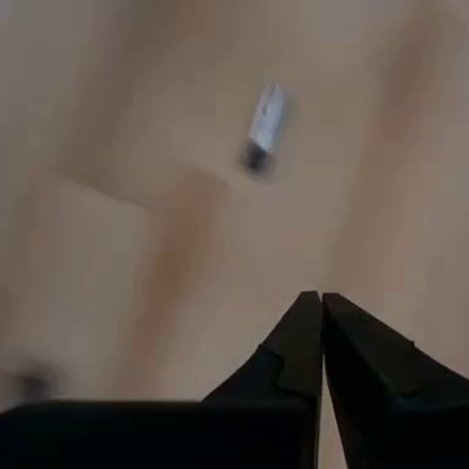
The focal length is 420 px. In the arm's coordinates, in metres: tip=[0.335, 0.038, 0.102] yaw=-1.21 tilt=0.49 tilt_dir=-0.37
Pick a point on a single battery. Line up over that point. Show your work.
Single battery: at (269, 125)
Where the gripper would land: (232, 280)
Offset right in the picture ≈ 0.017 m
Offset up in the picture ≈ 0.076 m
Picture right, in the arm's axes = (cos(yaw), sin(yaw)) = (cos(-1.21), sin(-1.21)) = (0.353, -0.936)
Picture up, in the arm's axes = (-sin(yaw), cos(yaw)) = (0.936, 0.353)
Move = offset right × picture right + offset up × picture up = 0.017 × (0.353, -0.936) + 0.076 × (0.936, 0.353) = (0.077, 0.011) m
New position = tip + move = (0.335, 0.038) + (0.077, 0.011) = (0.412, 0.049) m
Distance to move = √(0.077² + 0.011²) = 0.078 m
Lined up before moving (within 0.02 m)? 0.078 ≥ 0.02, so no
